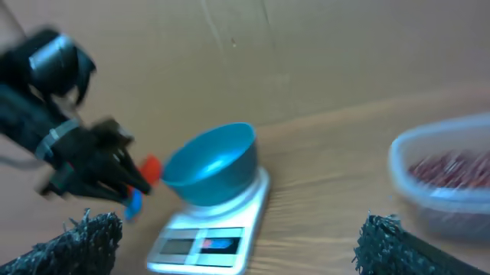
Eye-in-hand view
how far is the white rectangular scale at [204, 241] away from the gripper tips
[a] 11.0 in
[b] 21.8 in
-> a
